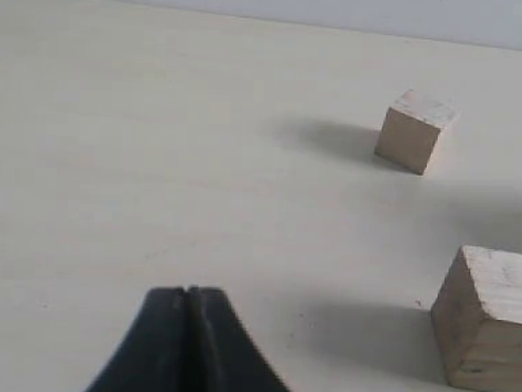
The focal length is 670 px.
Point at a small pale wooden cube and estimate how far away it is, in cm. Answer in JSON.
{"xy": [419, 120], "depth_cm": 45.9}
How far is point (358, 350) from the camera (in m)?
0.342
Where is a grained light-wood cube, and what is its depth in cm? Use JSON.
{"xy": [515, 332], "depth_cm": 30.5}
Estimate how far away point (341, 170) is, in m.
0.471
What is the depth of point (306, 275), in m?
0.382
